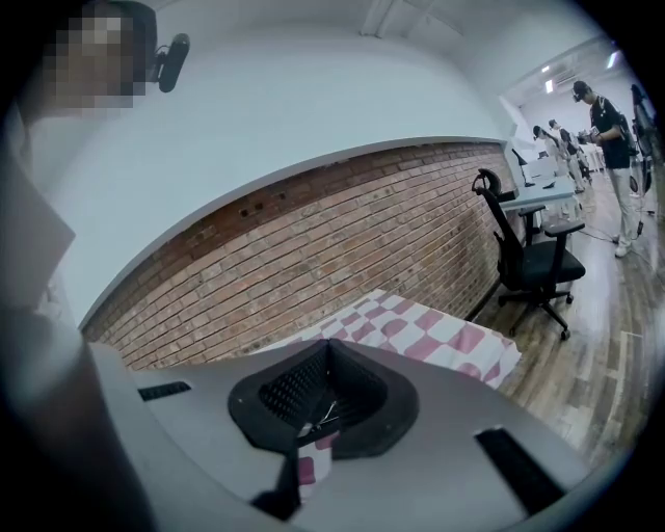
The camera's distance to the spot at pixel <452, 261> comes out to 933mm.
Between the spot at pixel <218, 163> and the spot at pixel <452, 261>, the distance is 1412mm.
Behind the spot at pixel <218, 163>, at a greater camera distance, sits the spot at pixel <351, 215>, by 276mm.
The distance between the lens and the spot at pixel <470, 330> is 288mm.
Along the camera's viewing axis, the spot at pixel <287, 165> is 551mm out.
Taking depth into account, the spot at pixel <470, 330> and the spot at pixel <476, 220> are 1217mm apart.
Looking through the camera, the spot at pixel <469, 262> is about 982mm away.
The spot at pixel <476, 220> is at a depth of 1000mm.
